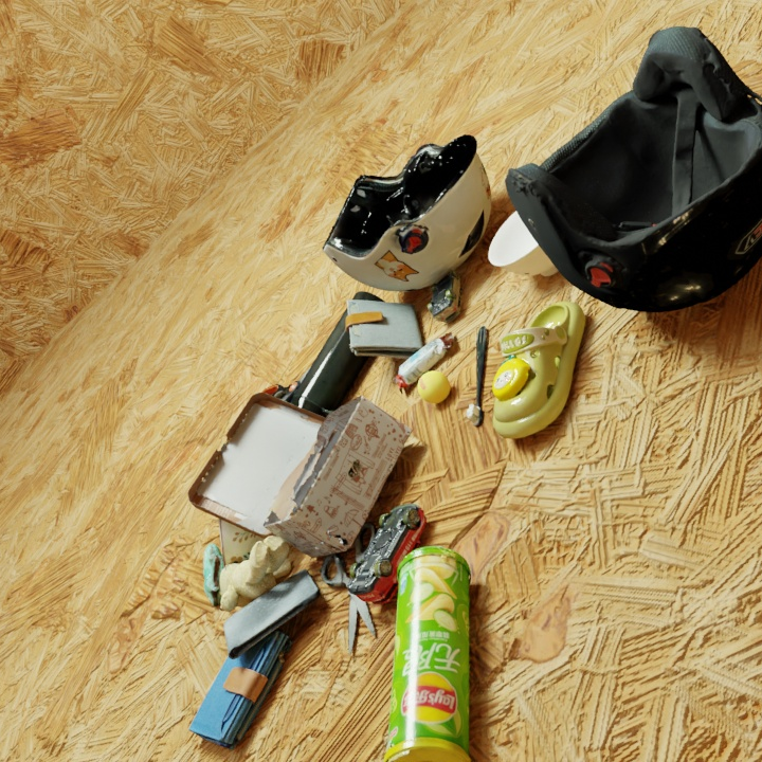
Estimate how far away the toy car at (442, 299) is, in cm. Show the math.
Endpoints: (450, 272), (447, 321)
True size ≈ 6.8 cm
Apparent size = √((450 - 447)² + (321 - 272)²) = 49 px
Focal length ≈ 970 px
Depth = focal length × true size / apparent size = 970 × 6.8 / 49 = 134.6 cm
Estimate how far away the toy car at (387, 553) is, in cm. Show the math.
Endpoints: (411, 503), (363, 601)
True size ≈ 11.6 cm
Apparent size = √((411 - 363)² + (601 - 503)²) = 109 px
Depth = focal length × true size / apparent size = 970 × 11.6 / 109 = 103.2 cm
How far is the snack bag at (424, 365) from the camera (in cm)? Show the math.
Endpoints: (396, 384), (451, 334)
True size ≈ 9.8 cm
Apparent size = √((451 - 396)² + (384 - 334)²) = 74 px
Depth = focal length × true size / apparent size = 970 × 9.8 / 74 = 128.5 cm
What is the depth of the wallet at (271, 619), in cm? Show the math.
Endpoints: (226, 642), (313, 581)
True size ≈ 12.3 cm
Apparent size = √((313 - 226)² + (642 - 581)²) = 106 px
Depth = focal length × true size / apparent size = 970 × 12.3 / 106 = 112.6 cm
